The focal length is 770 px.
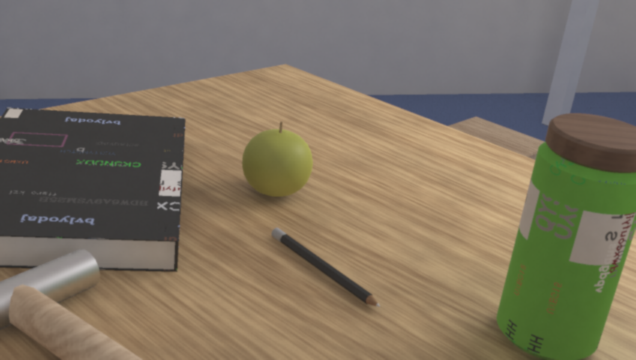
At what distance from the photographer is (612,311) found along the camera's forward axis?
0.57m

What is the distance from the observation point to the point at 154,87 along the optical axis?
2.65 meters

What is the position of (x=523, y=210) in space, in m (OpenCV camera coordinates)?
(0.133, 0.020, 0.497)

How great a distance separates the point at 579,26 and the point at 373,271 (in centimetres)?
236.1

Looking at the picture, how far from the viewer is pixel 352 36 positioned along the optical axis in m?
2.84

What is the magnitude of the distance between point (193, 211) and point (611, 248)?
33.0 cm

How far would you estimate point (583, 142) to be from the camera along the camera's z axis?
44.7cm

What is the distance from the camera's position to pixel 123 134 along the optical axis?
70.4 cm

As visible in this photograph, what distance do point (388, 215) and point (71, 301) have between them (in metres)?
0.28

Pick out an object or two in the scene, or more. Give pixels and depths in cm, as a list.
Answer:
- book (91,188): 59.9 cm
- pencil (325,268): 56.8 cm
- jar (571,238): 46.4 cm

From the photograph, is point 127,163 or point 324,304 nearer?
point 324,304

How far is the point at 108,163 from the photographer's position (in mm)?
644

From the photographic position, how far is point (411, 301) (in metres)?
0.55

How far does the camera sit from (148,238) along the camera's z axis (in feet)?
1.77

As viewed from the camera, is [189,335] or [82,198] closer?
[189,335]

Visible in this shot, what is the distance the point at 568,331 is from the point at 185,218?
30.7 centimetres

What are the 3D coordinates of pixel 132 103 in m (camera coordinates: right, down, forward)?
(-0.205, -0.084, 0.853)
